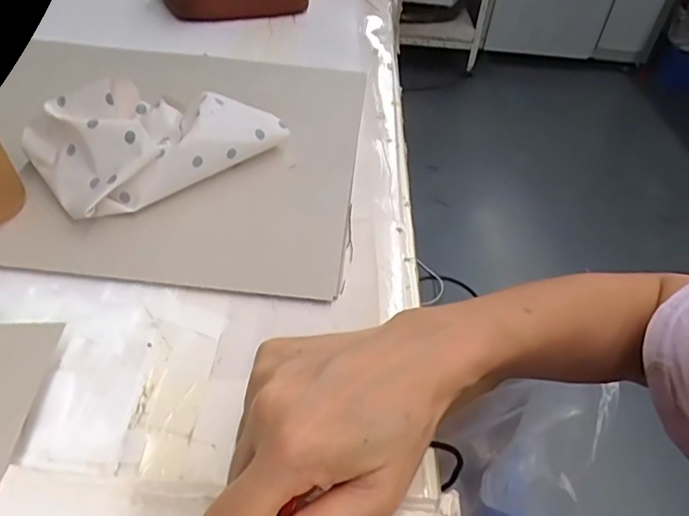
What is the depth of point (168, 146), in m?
0.434
